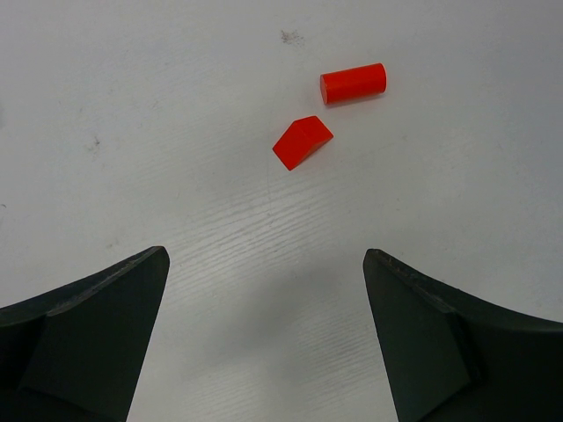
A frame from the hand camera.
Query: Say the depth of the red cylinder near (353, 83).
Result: 10.8 in
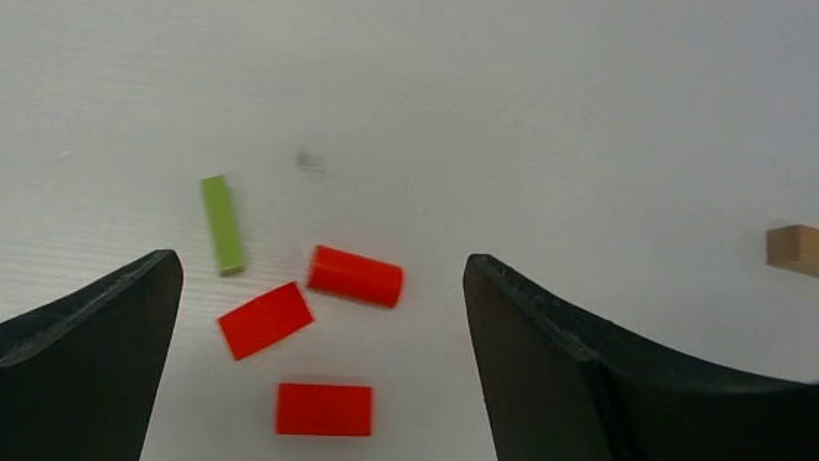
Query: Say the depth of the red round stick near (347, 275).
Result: 12.0 in
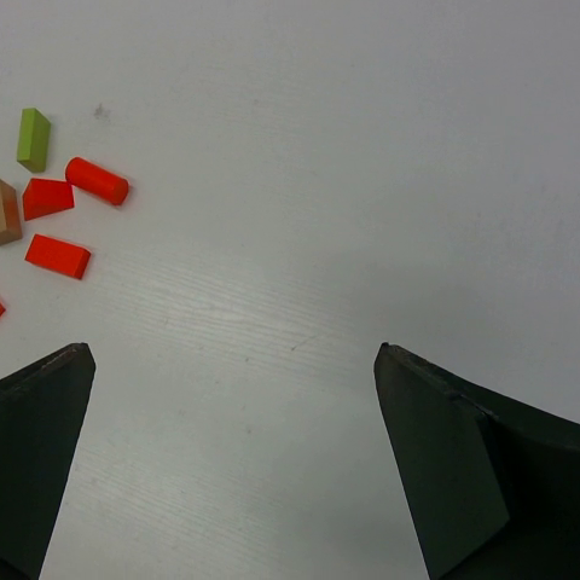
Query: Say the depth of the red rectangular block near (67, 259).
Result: 15.4 in
